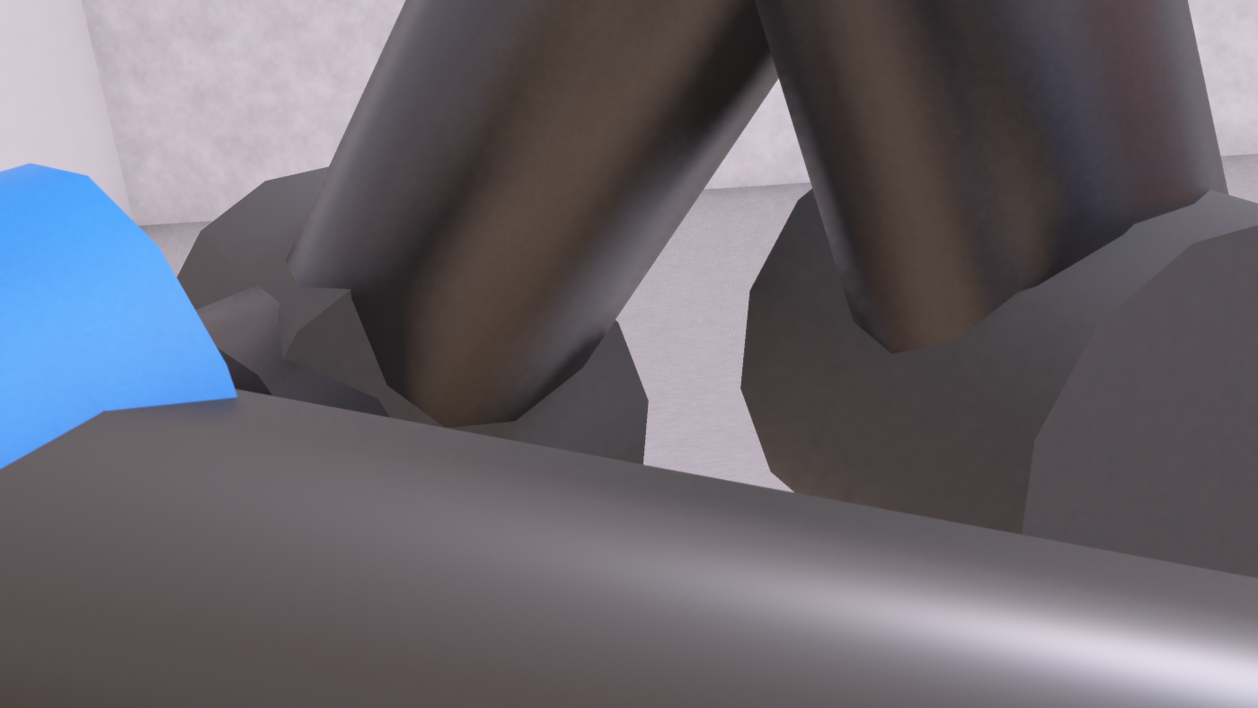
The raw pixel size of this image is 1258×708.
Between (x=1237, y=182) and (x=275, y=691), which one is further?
(x=1237, y=182)

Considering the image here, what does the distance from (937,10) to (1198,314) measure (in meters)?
0.07

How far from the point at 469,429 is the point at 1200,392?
6.97 inches

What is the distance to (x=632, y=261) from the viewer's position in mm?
417

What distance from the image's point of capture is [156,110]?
14.568ft

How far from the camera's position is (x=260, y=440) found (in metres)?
0.20

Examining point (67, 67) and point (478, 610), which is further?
point (67, 67)

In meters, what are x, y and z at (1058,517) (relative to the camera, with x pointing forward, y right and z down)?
(0.330, 0.073, 0.028)

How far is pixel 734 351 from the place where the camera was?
3220 millimetres

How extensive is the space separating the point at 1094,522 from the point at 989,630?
145 millimetres

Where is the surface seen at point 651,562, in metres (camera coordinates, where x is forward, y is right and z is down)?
(0.196, 0.002, 0.021)

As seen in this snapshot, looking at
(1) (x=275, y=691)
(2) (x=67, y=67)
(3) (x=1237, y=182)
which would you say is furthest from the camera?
(2) (x=67, y=67)

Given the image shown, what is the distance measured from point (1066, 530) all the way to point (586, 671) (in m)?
0.16

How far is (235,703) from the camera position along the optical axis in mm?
190

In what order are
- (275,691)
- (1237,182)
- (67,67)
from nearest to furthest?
(275,691) → (1237,182) → (67,67)

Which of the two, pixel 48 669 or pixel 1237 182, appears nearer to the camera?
pixel 48 669

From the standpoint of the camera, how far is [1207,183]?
352mm

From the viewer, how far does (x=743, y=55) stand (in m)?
0.37

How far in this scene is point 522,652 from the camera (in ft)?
0.62

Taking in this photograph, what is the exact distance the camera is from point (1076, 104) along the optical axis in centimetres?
32.9

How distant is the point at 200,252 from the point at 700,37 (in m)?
0.20

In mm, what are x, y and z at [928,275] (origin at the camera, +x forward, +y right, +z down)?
(348, 54, -14)

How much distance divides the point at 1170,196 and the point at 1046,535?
0.212 ft
